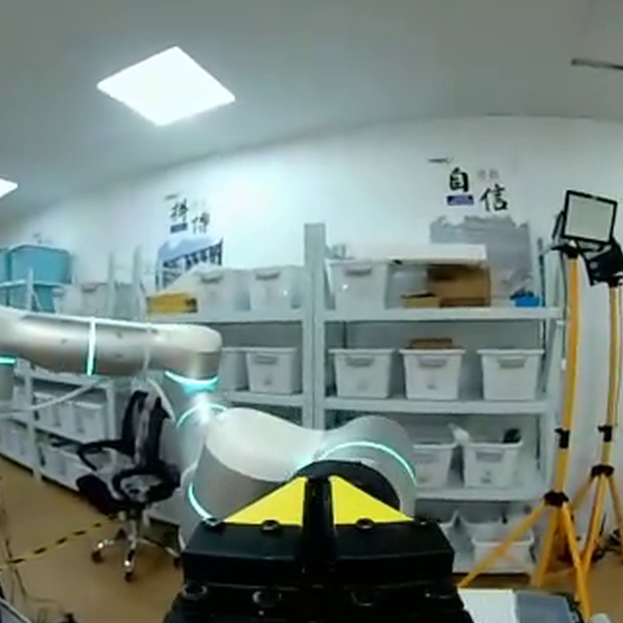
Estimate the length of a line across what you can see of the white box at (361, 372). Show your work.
Physical size ≈ 25.1 cm
Edge pixels: (336, 372), (391, 372)
Apparent size = 391 − 336 = 55 px
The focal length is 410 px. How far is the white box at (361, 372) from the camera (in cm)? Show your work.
Depth = focal length × physical size / apparent size = 410 × 25.1 / 55 = 187.1 cm
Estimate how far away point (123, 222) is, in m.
3.078
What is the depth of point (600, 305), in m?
1.917
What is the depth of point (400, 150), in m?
2.343
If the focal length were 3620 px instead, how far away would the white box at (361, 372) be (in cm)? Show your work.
Depth = focal length × physical size / apparent size = 3620 × 25.1 / 55 = 1652.0 cm
